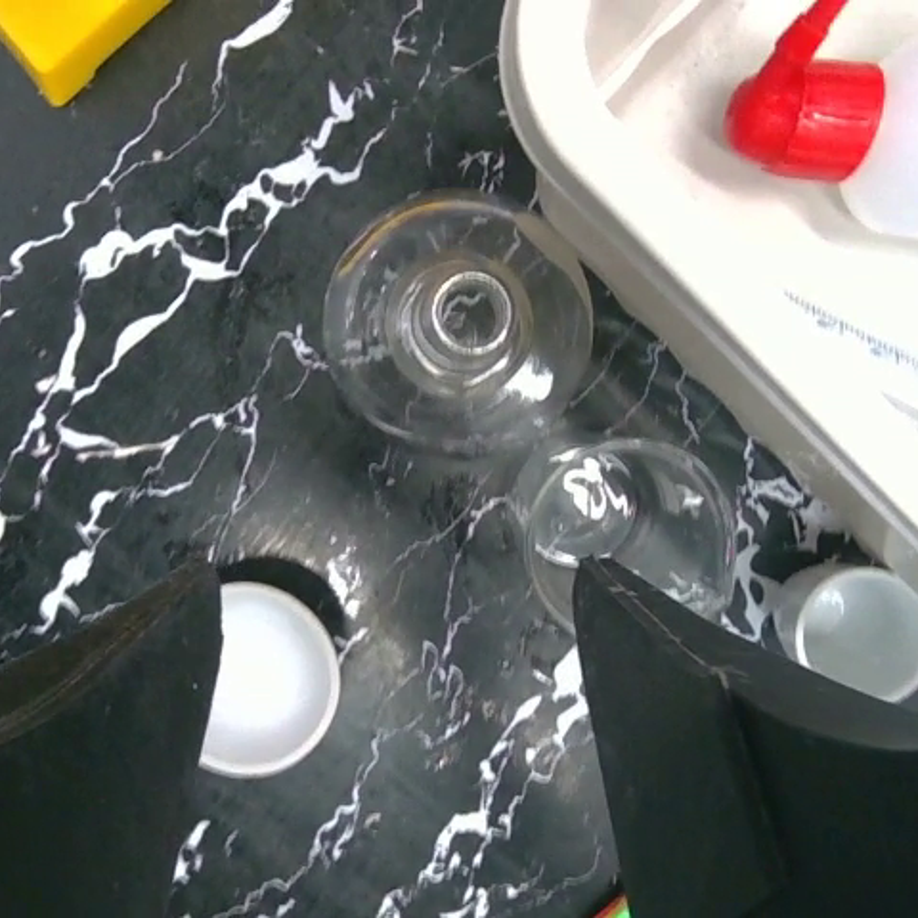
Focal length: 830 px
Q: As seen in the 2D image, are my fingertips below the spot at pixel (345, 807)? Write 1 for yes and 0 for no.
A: 0
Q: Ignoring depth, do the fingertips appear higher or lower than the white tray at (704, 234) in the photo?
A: lower
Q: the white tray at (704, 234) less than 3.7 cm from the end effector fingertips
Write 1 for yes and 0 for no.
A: 0
